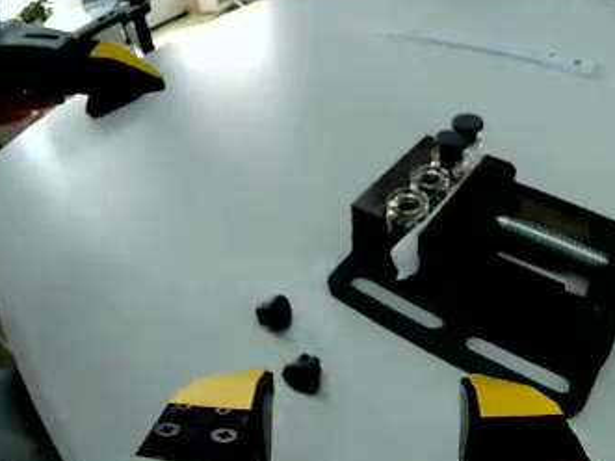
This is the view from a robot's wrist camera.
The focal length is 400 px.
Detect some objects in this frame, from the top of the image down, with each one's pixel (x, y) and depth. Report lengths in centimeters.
1. small black cap: [471, 125], 21.3 cm
2. small black cap: [452, 145], 20.1 cm
3. small black cap: [274, 313], 19.3 cm
4. small black cap: [303, 374], 16.6 cm

